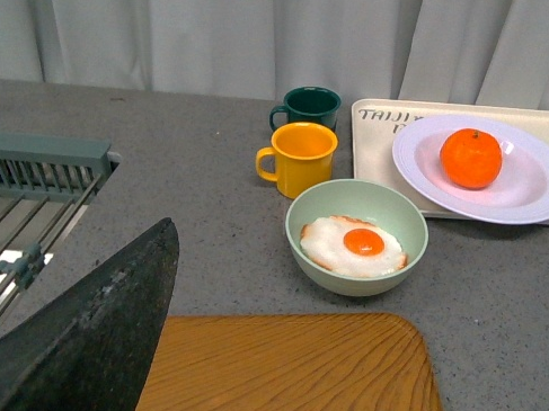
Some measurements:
Is the orange at column 470, row 154 narrow enough for gripper fingers that max out at 4.9 centimeters? Reply YES or NO. NO.
right or left: to end up in the horizontal centre of the frame, which way does the orange at column 470, row 154 move? Left.
The spot occupied by the plate at column 532, row 190 is where the orange at column 470, row 154 needs to end up; what move in the camera's left/right, up/down and forward/back directions gets it there? 8.8 centimeters right, 4.6 centimeters down, 2.6 centimeters forward.
